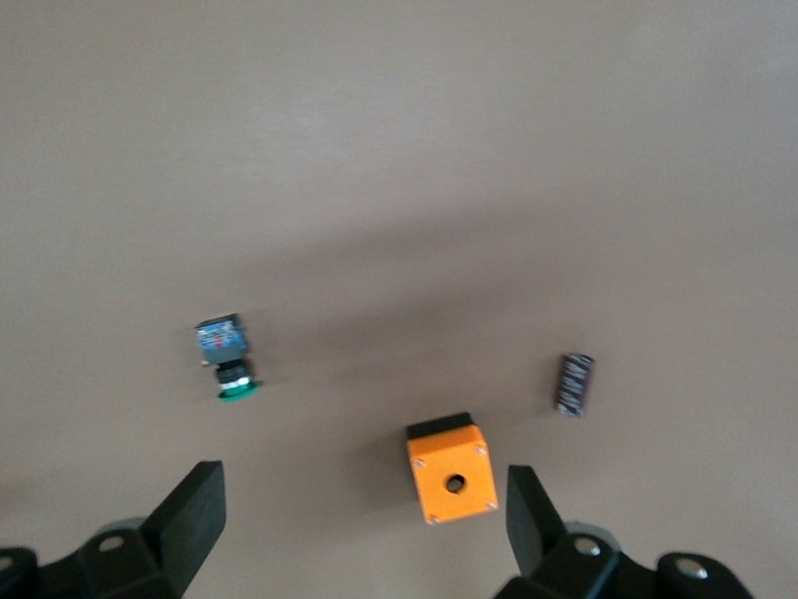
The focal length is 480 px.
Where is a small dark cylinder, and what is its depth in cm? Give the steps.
Position in the image: (574, 384)
Opposite edges: (567, 414), (579, 353)
Apparent span = √((579 - 567)² + (414 - 353)²) = 62 px
True span ≈ 6.6 cm
Depth = focal length · true span / apparent span = 480 · 6.6 / 62 = 51.1 cm
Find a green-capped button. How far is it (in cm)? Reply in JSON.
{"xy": [227, 362], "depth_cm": 45.9}
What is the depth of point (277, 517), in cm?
53.3
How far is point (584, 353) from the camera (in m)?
0.52
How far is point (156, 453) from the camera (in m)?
0.50
